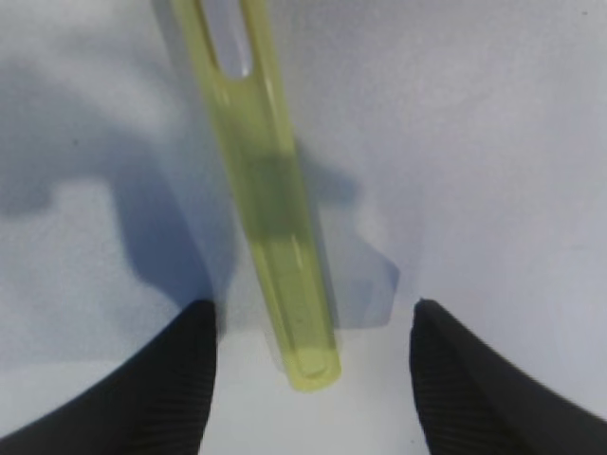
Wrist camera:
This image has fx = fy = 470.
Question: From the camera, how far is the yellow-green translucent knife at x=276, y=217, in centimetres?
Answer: 10.3

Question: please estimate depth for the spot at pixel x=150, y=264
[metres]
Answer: 0.110

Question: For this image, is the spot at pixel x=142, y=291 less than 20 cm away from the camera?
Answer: Yes

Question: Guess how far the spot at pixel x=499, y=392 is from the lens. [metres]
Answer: 0.077

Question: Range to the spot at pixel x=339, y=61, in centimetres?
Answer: 9.6

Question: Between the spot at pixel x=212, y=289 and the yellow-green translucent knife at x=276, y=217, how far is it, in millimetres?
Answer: 28

